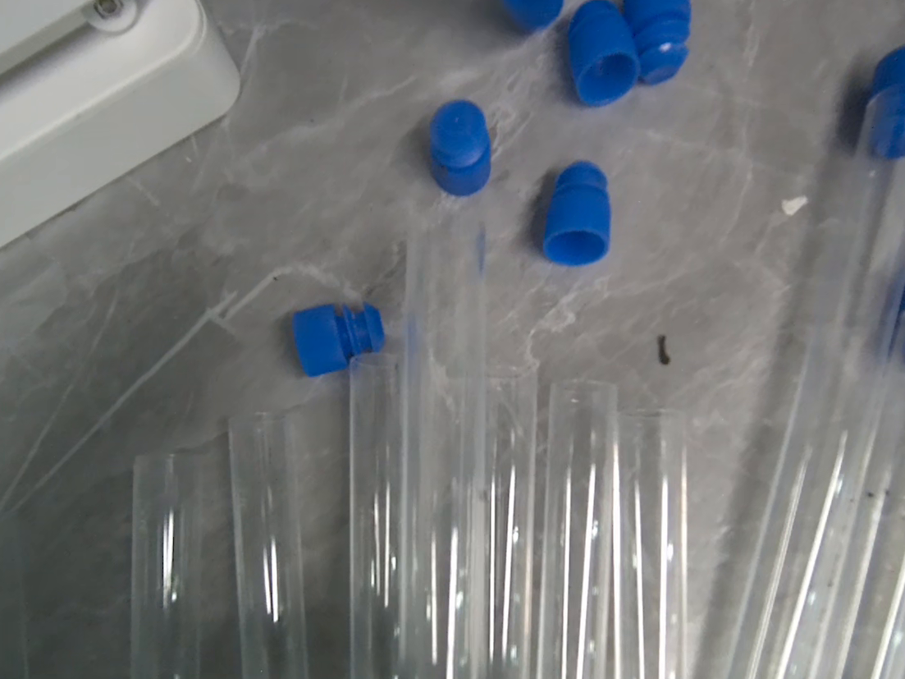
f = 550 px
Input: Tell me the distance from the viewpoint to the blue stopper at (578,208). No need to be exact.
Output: The blue stopper at (578,208) sits about 13 centimeters away.
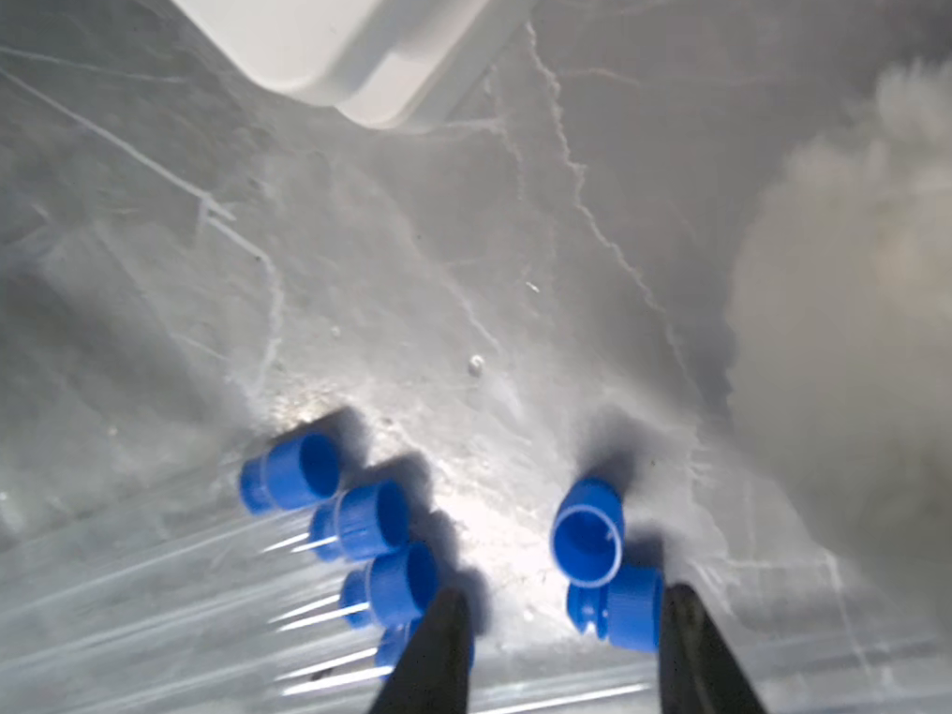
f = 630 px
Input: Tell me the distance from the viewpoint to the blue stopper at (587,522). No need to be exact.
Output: The blue stopper at (587,522) sits about 14 centimeters away.
